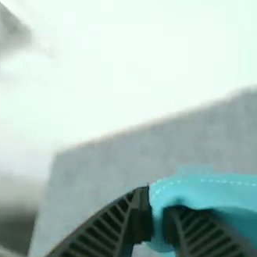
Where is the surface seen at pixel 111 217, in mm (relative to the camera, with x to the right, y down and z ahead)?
(-5, 28, 113)

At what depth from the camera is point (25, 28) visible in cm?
52.0

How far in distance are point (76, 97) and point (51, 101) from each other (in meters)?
0.047

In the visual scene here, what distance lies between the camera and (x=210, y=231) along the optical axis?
103mm

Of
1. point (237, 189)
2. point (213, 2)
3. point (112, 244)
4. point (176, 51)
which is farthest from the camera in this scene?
point (176, 51)

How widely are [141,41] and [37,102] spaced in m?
0.226

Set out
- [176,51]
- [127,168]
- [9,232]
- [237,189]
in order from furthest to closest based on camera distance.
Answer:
[9,232], [127,168], [176,51], [237,189]

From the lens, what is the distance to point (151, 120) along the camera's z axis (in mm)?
604

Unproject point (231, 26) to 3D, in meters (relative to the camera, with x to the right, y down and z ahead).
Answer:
(0.135, -0.135, 0.455)

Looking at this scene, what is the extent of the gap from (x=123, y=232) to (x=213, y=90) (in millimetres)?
458

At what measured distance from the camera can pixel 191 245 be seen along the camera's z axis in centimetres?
9.7

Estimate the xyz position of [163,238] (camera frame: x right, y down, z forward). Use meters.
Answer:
(0.012, 0.039, 0.124)

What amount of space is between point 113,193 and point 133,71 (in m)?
0.192

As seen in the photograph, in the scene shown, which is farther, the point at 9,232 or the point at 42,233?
the point at 9,232

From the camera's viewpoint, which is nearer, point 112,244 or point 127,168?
point 112,244

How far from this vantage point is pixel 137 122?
61.7 centimetres

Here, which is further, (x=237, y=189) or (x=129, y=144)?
(x=129, y=144)

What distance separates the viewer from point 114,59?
1.737ft

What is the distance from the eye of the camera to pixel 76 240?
0.332 ft

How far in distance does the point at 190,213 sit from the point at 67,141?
23.26 inches

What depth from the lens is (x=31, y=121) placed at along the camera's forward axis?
0.665 m

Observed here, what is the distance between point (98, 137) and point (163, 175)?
184 millimetres

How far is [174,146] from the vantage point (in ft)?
1.783
